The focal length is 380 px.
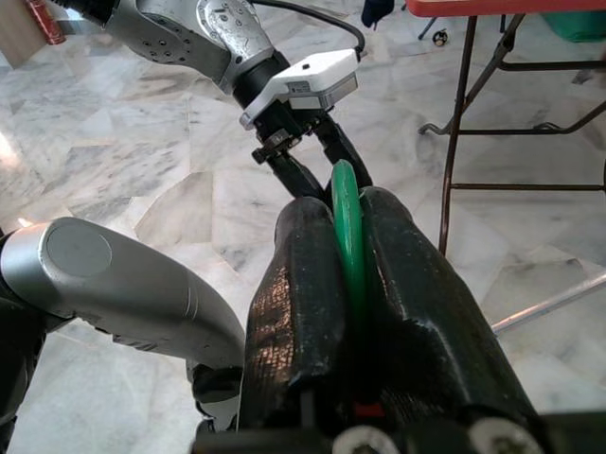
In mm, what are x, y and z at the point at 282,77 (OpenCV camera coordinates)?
(-14, -98, 254)

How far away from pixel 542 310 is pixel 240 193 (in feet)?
2.958

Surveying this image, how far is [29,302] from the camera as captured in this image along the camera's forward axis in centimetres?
29.2

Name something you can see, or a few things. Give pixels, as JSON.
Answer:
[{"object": "green hanger", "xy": [347, 248]}]

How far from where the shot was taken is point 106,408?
0.885 meters

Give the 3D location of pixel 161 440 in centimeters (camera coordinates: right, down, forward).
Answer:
(-31.4, 48.1, 83.9)

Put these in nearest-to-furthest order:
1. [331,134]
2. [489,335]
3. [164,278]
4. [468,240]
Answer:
1. [489,335]
2. [331,134]
3. [164,278]
4. [468,240]

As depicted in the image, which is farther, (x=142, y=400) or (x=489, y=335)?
(x=142, y=400)

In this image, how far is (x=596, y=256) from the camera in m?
1.025

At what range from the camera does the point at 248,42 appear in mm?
285

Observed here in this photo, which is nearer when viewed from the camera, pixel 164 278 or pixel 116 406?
pixel 164 278

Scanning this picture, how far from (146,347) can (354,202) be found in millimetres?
391

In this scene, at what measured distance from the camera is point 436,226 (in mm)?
1117

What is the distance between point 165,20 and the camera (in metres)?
0.272

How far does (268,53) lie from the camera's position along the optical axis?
289 millimetres

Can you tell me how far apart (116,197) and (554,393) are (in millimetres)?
1369

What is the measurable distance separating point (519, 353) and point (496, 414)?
0.989 metres

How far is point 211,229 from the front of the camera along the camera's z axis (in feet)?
3.875
